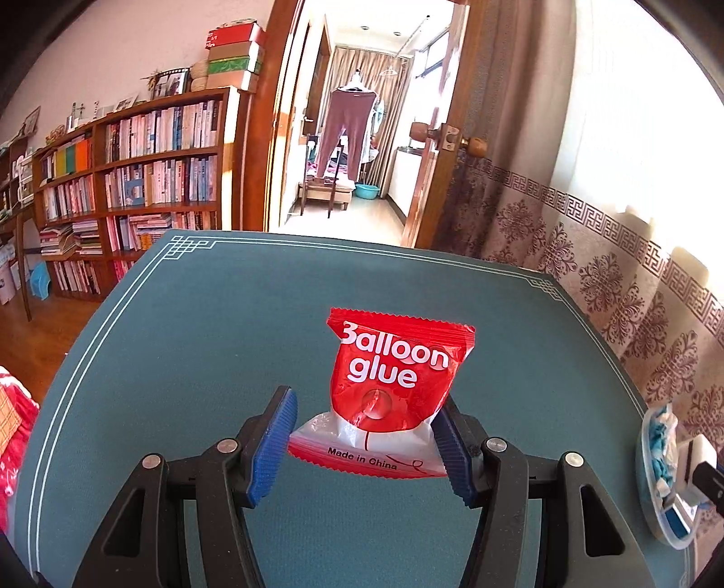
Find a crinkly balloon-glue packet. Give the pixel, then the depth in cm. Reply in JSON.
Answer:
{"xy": [398, 385], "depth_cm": 10.2}

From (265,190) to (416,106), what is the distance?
352.7 cm

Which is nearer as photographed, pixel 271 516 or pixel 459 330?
pixel 459 330

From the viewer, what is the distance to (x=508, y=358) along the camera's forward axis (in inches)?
11.61

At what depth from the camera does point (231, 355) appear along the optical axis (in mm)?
229

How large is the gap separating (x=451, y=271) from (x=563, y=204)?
358mm

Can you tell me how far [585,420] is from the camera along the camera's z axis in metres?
0.233

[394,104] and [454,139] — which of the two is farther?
[394,104]

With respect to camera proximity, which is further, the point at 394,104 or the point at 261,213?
the point at 394,104

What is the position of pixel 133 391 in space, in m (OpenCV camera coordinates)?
(-0.197, 0.062, 0.172)

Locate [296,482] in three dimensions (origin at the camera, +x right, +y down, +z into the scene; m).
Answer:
(-0.045, 0.109, 0.158)

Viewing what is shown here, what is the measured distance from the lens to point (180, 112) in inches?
29.58

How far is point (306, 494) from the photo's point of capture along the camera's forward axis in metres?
0.154

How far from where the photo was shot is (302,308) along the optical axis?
29.6cm

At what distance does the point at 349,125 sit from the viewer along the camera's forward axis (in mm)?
2059

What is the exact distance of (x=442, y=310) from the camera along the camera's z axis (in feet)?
1.120

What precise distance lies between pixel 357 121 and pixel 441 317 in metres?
2.443

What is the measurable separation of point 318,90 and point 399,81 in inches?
65.20
